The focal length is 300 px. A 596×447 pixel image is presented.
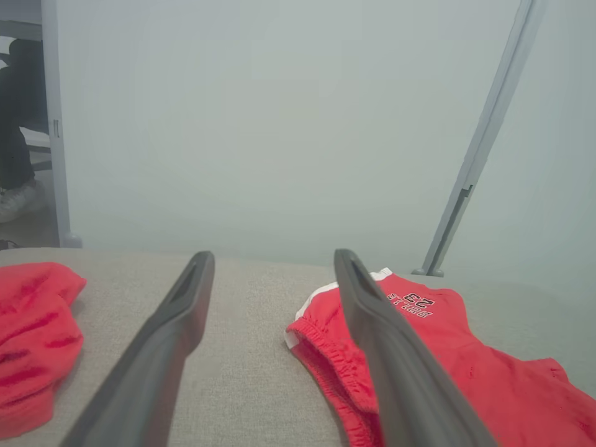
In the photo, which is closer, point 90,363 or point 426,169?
point 90,363

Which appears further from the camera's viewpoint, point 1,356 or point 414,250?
point 414,250

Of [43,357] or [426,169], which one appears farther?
[426,169]

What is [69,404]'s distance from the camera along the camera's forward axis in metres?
0.20

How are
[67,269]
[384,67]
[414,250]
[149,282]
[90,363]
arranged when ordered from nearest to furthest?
[90,363] < [67,269] < [149,282] < [384,67] < [414,250]

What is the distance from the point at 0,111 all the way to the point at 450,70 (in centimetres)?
156.0

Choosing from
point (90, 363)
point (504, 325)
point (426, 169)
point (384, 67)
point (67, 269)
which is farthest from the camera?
point (426, 169)

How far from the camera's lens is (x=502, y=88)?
75.3 centimetres

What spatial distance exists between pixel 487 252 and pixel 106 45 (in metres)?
1.09

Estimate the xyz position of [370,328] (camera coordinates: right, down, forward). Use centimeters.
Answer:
(1.8, 2.5, 7.4)

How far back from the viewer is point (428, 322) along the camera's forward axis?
38.0 cm

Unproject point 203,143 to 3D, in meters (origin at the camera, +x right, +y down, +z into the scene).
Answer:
(-0.208, -0.176, 0.673)

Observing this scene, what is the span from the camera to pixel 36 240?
113.8 centimetres

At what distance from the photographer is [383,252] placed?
0.87 meters

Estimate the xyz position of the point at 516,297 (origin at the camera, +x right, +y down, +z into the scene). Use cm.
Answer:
(38.2, 12.9, 54.2)

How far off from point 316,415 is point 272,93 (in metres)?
0.61

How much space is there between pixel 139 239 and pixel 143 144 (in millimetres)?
230

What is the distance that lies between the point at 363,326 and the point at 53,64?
0.77 metres

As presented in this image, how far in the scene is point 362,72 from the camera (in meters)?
0.68

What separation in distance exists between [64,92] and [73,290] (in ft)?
1.71

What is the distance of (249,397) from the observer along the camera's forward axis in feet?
0.79

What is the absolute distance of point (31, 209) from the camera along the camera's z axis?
1.32 meters

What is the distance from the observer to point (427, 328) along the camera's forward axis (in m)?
0.37
